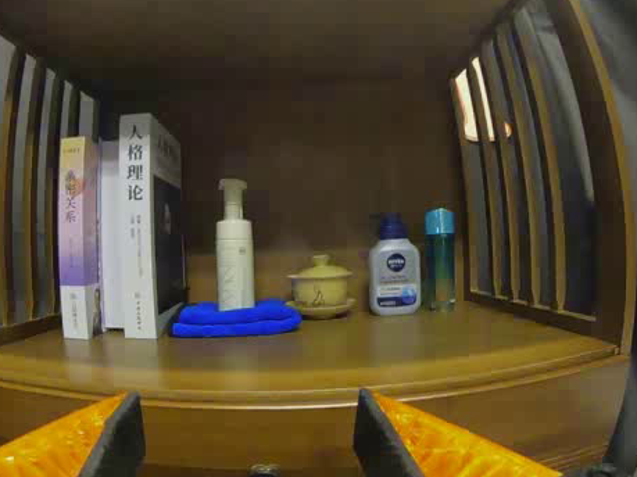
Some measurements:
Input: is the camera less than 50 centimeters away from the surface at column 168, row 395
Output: Yes.
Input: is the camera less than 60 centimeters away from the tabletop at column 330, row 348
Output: Yes.
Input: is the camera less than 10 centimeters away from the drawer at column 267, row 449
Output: No.
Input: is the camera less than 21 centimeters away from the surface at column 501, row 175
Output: No.
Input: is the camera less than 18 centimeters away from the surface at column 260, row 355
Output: No.
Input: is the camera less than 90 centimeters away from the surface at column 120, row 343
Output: Yes.
